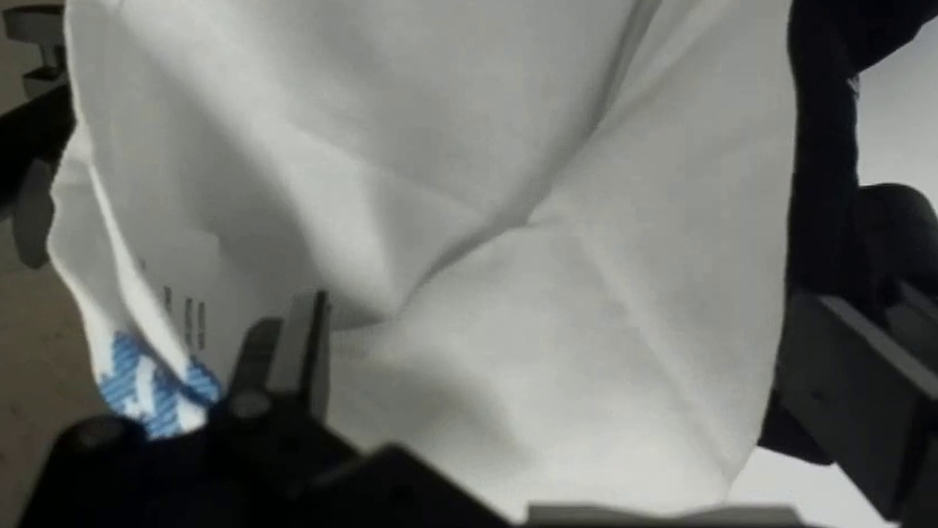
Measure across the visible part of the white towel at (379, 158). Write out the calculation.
Actual size ≈ 16.8 cm
Edge pixels: (70, 142), (788, 181)
Apparent size = √((788 − 70)² + (181 − 142)²) = 719 px
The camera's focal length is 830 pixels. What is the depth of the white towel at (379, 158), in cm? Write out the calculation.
Distance from the camera = focal length × actual size / apparent size = 830 × 16.8 / 719 = 19.4 cm
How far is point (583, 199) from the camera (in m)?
0.175
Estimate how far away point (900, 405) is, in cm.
12.7
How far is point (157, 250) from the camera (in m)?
0.194
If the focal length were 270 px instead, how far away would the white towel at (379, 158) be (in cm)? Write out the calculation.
Distance from the camera = focal length × actual size / apparent size = 270 × 16.8 / 719 = 6.3 cm
